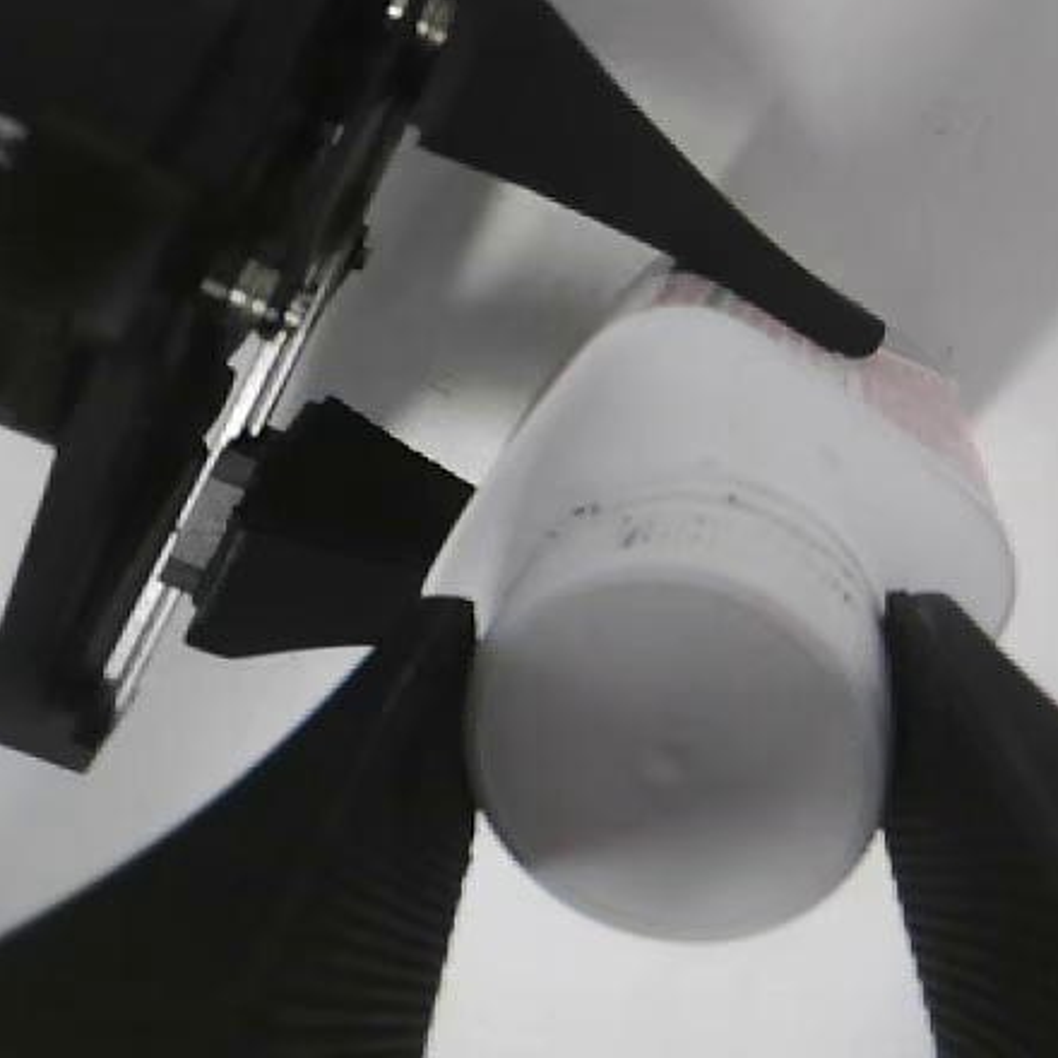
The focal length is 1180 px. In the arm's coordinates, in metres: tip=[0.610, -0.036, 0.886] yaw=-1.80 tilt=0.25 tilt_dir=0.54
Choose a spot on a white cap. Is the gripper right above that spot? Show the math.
White cap: at (681, 686)
Where the gripper would land: (684, 684)
Error right in the image ~ 0.004 m
Error up in the image ~ 0.013 m
Image right, in the arm's axes = (cos(yaw), sin(yaw)) = (cos(-1.80), sin(-1.80)) = (-0.227, -0.974)
Image up, in the arm's axes = (-sin(yaw), cos(yaw)) = (0.974, -0.227)
Move = error right * image right + error up * image up = 0.004 * (-0.227, -0.974) + 0.013 * (0.974, -0.227) = (0.012, -0.007) m
Target = tip + move = (0.610, -0.036) + (0.012, -0.007) = (0.622, -0.043) m
Length of the move = sqrt(0.012**2 + (-0.007)**2) = 0.014 m
Lined up (within 0.02 m)? 0.014 < 0.02, so yes
